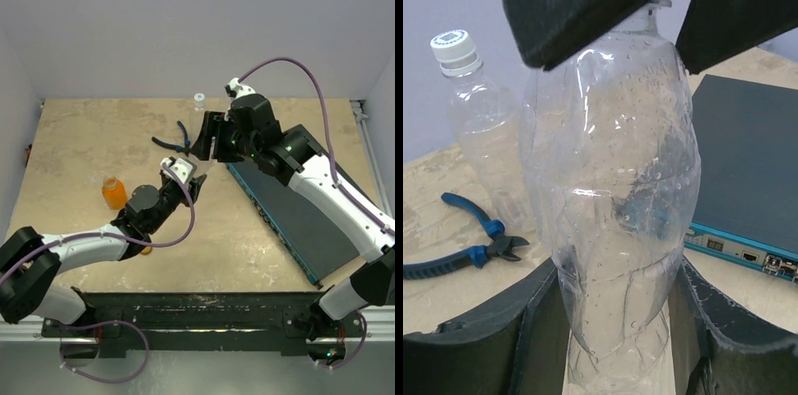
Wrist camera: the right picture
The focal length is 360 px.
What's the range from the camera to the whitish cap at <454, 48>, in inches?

That's 11.1 inches.

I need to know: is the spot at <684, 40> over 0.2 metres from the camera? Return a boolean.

False

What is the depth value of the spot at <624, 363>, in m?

The camera is 0.120 metres from the spot at <624, 363>.

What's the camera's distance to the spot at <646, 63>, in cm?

Looks like 9.2 centimetres.

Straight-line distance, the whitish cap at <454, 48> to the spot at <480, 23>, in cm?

Roughly 25.0 centimetres in a straight line.

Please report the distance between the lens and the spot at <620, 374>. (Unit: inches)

The camera is 4.8 inches from the spot at <620, 374>.

